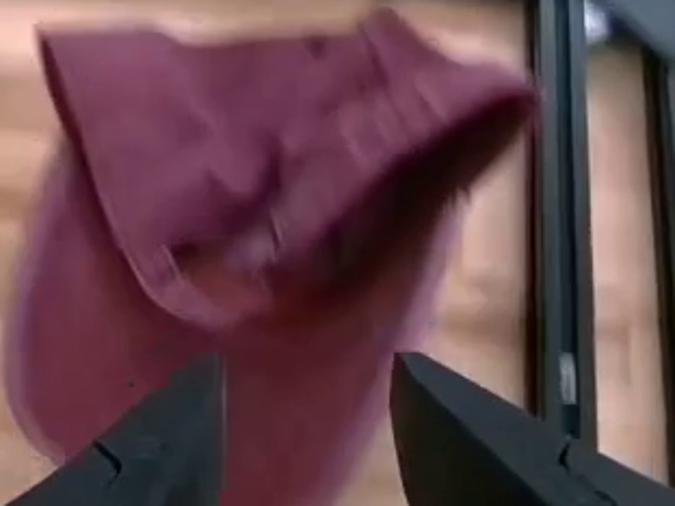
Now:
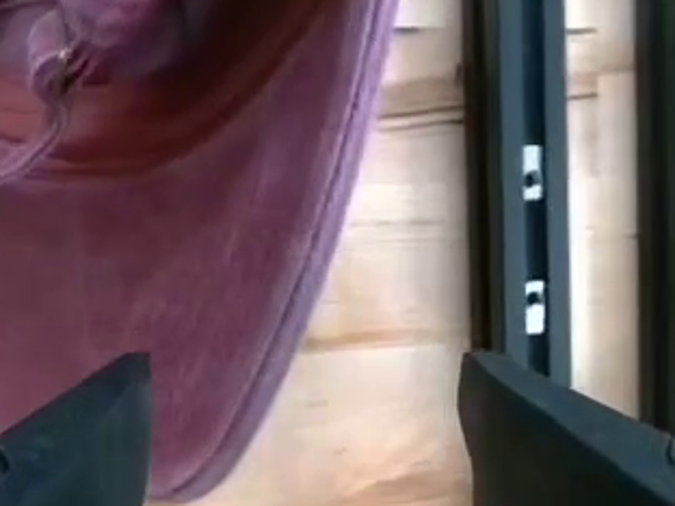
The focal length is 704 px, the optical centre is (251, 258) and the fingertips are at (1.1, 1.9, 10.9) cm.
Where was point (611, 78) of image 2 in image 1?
[641, 334]
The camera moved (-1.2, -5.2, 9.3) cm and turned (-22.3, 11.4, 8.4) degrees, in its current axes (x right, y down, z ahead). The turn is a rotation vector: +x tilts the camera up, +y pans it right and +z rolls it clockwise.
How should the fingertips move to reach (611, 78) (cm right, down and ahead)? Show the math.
Same point in image 1: (641, 334)
Lens distortion: small
Without the rotation = (641, 334) rotated by (22.3, -11.4, -8.4) degrees = (474, 13)
Disparity in x = 474 − 611 = -137 px
Pixels from centre = 474 − 251 = 223 px
Depth = (focal length × move right − pixels from centre × move ahead) ÷ disparity = (704 × (-1.2) − 223 × 9.3) ÷ (-137) = (-844.8 − 2073.9) ÷ (-137) = -2918.7 ÷ (-137) = 21.3 cm
Right of the camera = (x − centre x) × depth ÷ focal length = (611 − 251) × 21.3 ÷ 704 = 10.9 cm
Down from the camera = (y − centre y) × depth ÷ focal length = (78 − 258) × 21.3 ÷ 704 = -5.4 cm
Offset = (right, down, depth) − fingertips = (10.9, -5.4, 21.3) − (1.1, 1.9, 10.9) = (9.8, -7.3, 10.4) cm
Would the fingertips close on that exact spot? no
